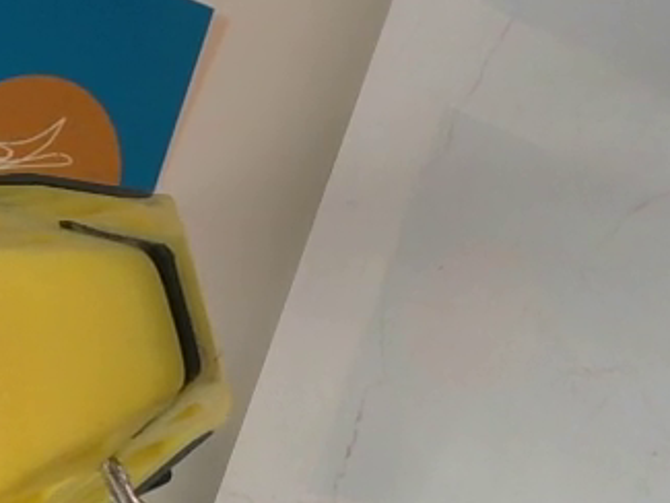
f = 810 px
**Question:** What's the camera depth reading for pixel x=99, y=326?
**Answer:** around 76 mm

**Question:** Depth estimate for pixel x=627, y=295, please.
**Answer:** around 357 mm

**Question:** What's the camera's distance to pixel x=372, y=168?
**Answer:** around 636 mm

